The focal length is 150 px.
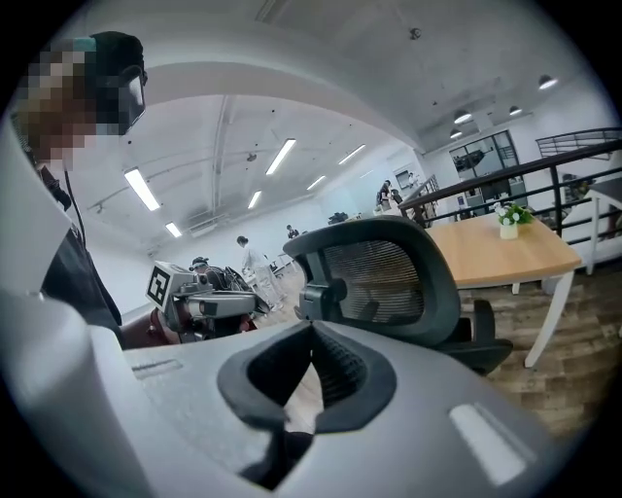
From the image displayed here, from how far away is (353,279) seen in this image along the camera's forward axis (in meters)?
0.215

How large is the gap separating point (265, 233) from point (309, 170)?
3.206m

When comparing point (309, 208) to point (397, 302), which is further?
point (309, 208)

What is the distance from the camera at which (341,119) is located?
11.269ft

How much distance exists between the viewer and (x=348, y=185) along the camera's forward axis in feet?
19.023

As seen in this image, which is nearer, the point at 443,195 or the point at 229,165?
the point at 443,195

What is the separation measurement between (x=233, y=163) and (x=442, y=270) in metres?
4.503

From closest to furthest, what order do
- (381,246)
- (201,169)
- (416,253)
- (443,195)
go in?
1. (416,253)
2. (381,246)
3. (443,195)
4. (201,169)

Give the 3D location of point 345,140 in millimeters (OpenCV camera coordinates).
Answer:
(1344, -4054, 4818)

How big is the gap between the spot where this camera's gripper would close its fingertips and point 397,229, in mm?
138

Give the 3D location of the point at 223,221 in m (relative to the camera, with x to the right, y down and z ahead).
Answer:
(-3.252, -0.939, 4.955)

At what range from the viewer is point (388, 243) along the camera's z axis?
0.174m

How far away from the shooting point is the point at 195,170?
258.5 cm

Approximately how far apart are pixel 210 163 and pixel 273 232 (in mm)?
3353

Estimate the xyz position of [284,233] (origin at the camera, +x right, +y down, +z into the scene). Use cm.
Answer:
(-104.6, -50.3, 579.8)

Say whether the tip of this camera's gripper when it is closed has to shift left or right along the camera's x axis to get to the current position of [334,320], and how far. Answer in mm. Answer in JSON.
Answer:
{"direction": "right", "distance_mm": 46}

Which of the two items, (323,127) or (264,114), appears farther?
(323,127)

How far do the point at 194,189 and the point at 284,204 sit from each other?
3396 mm

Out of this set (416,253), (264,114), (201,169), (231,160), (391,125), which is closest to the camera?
(416,253)

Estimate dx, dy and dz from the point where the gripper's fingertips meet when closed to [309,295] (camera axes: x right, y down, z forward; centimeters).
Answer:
(0.6, 2.4, 11.8)

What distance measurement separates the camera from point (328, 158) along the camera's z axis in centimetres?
553.6

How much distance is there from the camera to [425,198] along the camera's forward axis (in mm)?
1167

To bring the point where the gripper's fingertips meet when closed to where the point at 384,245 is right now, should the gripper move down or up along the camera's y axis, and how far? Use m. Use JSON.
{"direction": "up", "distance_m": 0.054}

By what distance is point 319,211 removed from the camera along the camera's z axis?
20.545ft

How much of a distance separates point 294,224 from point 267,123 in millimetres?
3844

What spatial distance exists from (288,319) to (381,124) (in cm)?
352.6

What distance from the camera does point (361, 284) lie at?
210 millimetres
